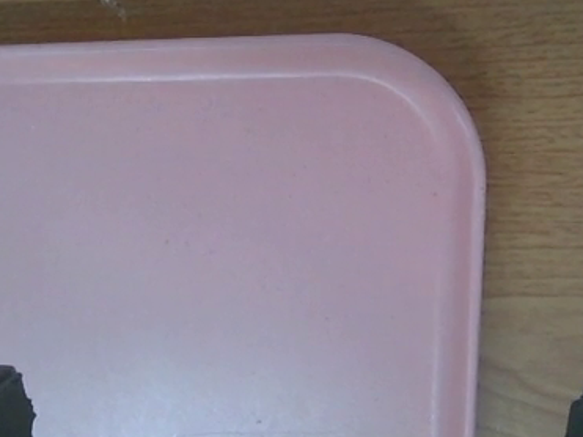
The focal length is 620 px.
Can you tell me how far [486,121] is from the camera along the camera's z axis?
148 mm

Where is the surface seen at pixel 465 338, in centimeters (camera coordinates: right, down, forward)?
(4.3, 2.9, 15.1)

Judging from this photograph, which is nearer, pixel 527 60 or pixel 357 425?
pixel 527 60

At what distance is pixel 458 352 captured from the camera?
0.156 m

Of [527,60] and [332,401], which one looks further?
[332,401]

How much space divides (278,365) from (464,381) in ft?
0.161

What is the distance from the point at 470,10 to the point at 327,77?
0.122 ft

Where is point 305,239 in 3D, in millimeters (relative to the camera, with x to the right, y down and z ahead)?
(4, 5, 161)

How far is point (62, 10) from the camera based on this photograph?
160 millimetres

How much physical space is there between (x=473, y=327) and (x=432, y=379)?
0.023 meters

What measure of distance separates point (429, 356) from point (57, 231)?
0.107 meters

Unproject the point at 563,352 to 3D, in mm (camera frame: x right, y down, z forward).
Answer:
(70, 35, 159)

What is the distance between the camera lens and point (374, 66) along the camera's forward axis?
0.472 ft

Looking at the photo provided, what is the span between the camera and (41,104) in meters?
0.164

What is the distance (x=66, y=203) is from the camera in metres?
0.169

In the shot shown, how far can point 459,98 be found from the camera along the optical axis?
0.136 m

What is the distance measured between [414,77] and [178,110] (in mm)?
60

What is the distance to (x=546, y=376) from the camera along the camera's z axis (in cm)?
16.1

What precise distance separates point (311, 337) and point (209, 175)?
0.167 ft

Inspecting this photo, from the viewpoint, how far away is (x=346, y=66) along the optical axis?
0.480 ft
